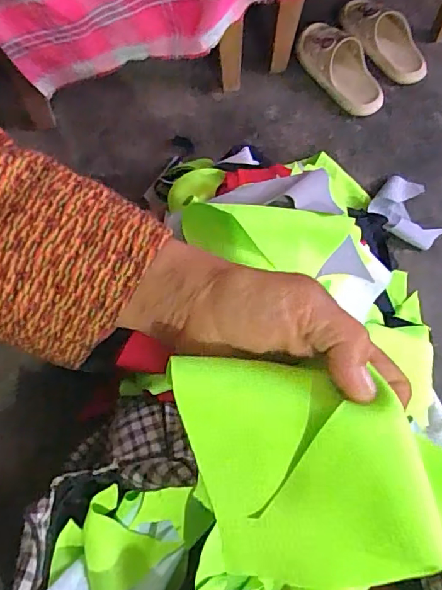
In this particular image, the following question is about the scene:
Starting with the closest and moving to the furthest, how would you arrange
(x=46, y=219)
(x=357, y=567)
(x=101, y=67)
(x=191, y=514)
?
(x=357, y=567) < (x=46, y=219) < (x=191, y=514) < (x=101, y=67)

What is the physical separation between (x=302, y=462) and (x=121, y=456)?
39.1 cm

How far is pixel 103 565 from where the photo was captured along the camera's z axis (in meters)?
0.557

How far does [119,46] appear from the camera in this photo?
72.1 cm

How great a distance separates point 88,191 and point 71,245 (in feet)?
0.107

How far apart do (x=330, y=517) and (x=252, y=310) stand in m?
0.093

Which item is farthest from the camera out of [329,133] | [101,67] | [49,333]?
[329,133]

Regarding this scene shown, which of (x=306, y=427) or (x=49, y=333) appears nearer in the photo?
(x=306, y=427)

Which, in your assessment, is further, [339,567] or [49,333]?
[49,333]

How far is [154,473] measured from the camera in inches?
19.93

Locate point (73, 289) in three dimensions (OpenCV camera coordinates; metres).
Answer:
(-0.075, -0.004, 0.253)

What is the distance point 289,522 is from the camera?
0.768 feet

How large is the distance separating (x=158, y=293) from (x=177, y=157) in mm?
652

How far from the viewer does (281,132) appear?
879 mm

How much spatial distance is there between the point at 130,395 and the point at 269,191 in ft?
1.018

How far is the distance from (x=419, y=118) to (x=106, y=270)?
0.843 metres

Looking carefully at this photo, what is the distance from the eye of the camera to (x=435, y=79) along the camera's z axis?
937mm

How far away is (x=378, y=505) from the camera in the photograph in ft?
0.675

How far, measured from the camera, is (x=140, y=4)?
668 millimetres

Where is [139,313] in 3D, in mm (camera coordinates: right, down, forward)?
(-44, 9, 267)

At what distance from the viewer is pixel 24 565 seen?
1.626 ft

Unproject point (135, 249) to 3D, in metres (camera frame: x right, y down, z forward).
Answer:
(-0.044, -0.024, 0.251)

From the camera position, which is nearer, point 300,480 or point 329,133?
point 300,480
